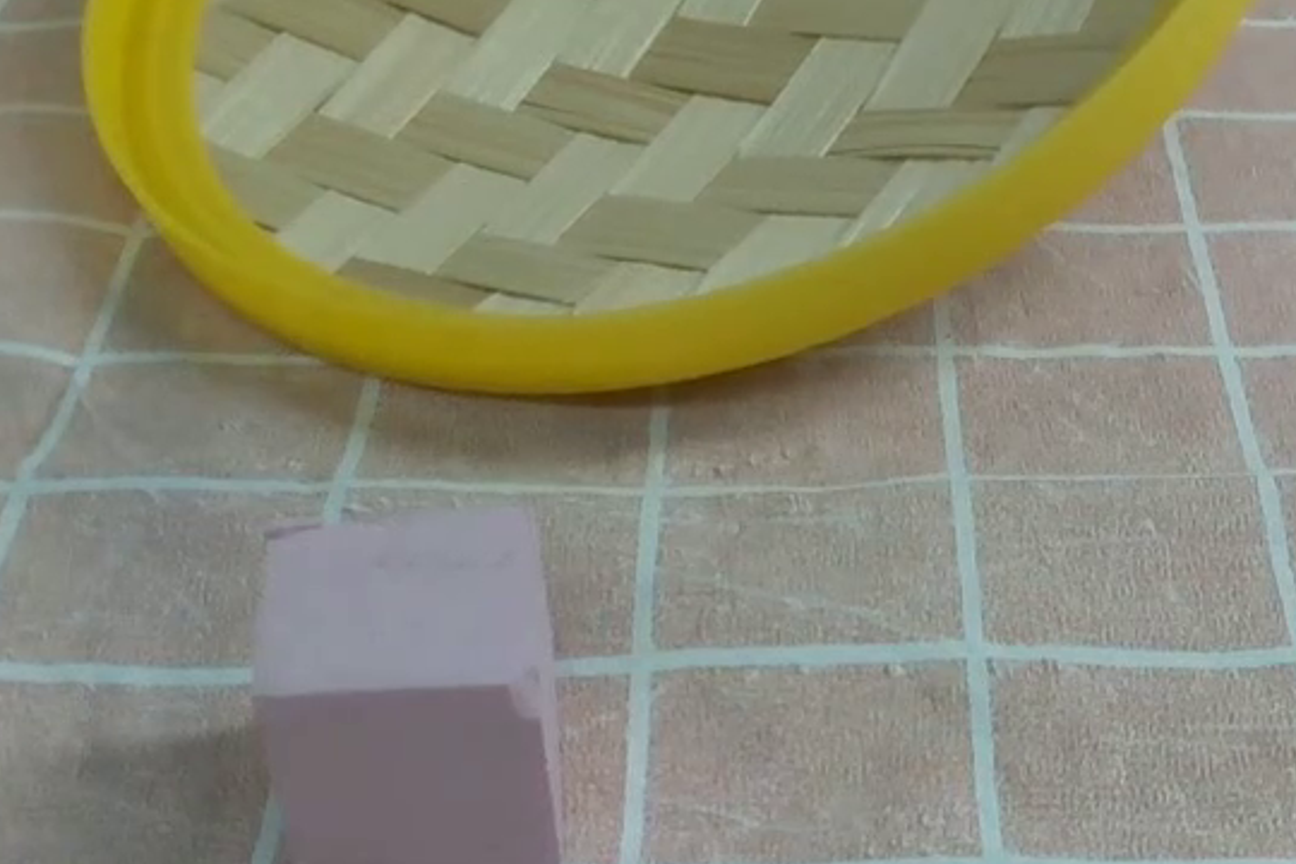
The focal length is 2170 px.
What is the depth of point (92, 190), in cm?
40.5
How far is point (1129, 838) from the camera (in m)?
0.292
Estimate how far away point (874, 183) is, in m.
0.366
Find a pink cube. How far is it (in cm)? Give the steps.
Position in the image: (406, 709)
Endpoints: (258, 708), (552, 692)
Span in the image = sqrt((552 - 258)^2 + (708 - 692)^2) = 294 px
Actual span: about 3.5 cm
Depth = focal length * actual span / span in the image = 2170 * 3.5 / 294 = 25.8 cm
